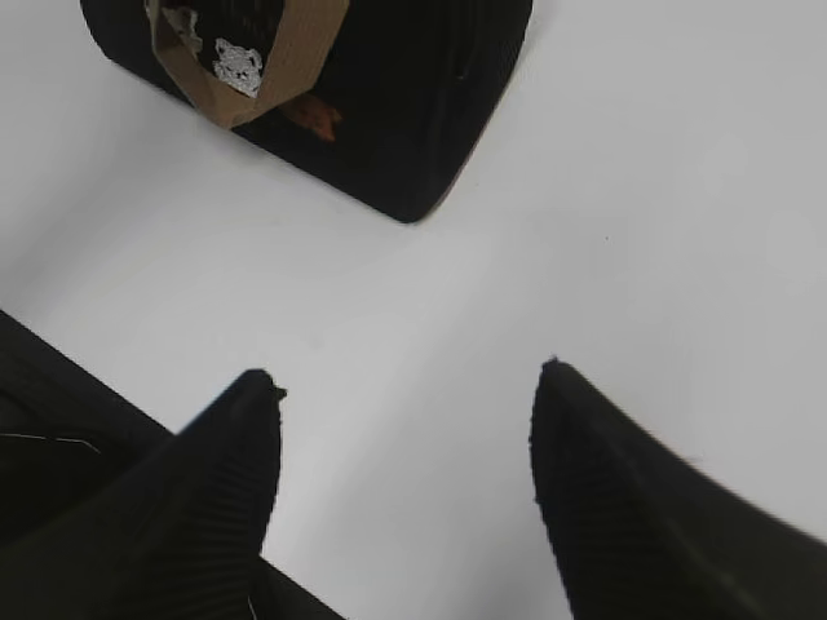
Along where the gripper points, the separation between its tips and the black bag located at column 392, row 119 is 23 cm.
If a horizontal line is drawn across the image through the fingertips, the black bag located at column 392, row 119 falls above it.
